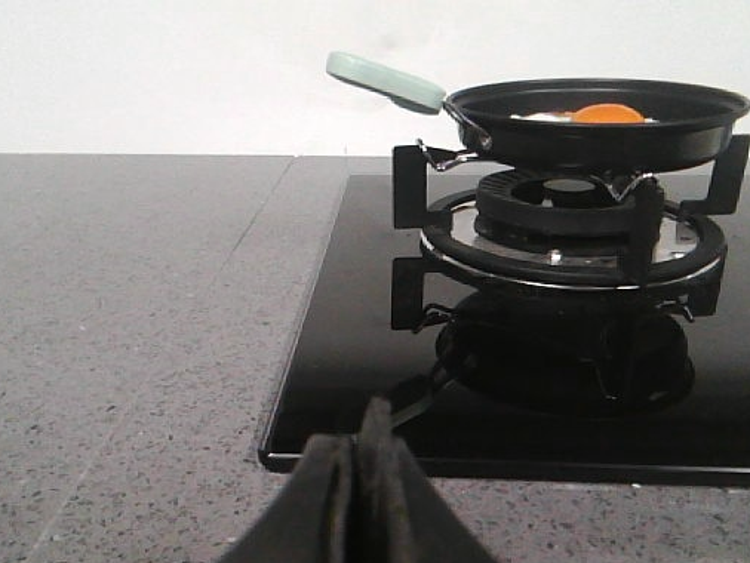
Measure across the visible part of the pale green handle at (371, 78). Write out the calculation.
True span ≈ 6.2 cm
Edge pixels: (327, 64), (443, 103)
Span in pixels = √((443 - 327)² + (103 - 64)²) = 122 px
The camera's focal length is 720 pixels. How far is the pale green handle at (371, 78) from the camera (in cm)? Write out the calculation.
Depth = focal length × true span / span in pixels = 720 × 6.2 / 122 = 36.6 cm
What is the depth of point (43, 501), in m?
0.238
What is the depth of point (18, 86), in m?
0.694
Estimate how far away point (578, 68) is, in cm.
66.5
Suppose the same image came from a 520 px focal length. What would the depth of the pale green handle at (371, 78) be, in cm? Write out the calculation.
Depth = focal length × true span / span in pixels = 520 × 6.2 / 122 = 26.4 cm
